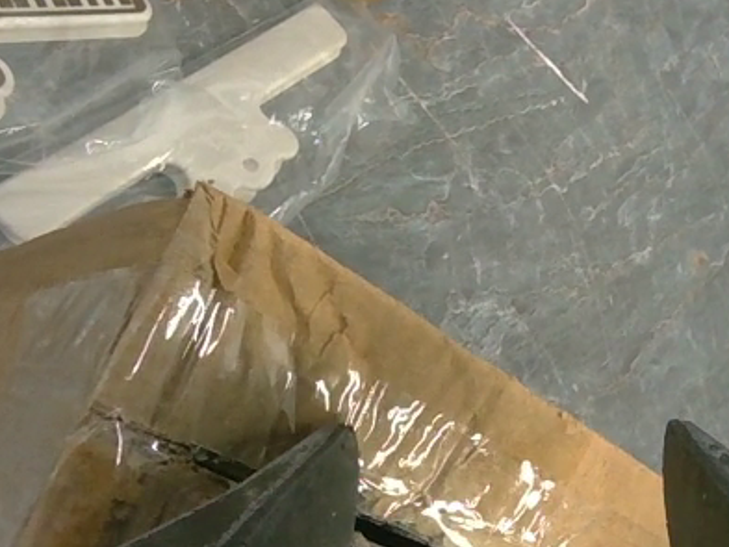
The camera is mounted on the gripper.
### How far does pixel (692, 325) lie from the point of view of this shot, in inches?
The camera is 19.0 inches from pixel (692, 325).

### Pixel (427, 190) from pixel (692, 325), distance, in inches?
Roughly 8.8 inches.

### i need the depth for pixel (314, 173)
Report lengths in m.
That's 0.319 meters.

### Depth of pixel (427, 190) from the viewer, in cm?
Estimated at 36.8 centimeters.

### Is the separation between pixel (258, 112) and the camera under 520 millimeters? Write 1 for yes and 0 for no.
1

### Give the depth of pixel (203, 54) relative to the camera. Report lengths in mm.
Somewhere near 313 millimeters.

